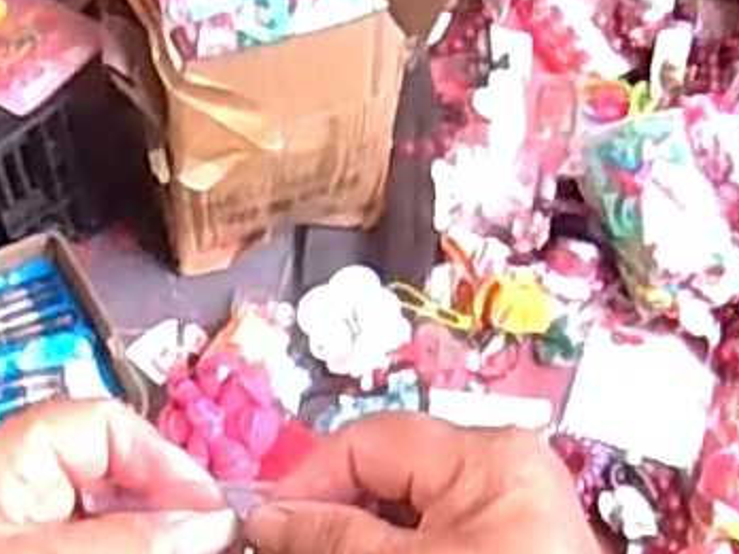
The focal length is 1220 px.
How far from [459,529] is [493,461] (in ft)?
0.064

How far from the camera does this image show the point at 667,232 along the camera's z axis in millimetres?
870

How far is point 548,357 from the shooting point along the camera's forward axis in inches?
34.72

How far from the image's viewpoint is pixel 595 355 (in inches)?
35.78

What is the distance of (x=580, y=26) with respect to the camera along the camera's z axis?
3.350 ft

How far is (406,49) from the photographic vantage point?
0.733 m

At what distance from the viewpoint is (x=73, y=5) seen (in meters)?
0.757

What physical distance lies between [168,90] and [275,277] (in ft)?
0.838

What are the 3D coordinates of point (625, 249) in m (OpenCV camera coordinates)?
(0.184, -0.019, 0.880)

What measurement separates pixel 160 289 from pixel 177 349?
0.053 metres

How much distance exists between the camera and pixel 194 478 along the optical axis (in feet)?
1.077

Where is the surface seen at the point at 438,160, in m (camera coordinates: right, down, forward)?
(0.050, -0.084, 0.897)

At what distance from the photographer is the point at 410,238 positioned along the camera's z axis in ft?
2.961

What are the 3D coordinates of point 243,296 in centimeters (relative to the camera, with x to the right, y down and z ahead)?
(-9.2, 1.5, 88.8)

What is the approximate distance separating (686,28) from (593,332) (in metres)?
0.277

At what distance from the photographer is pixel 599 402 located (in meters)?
0.893
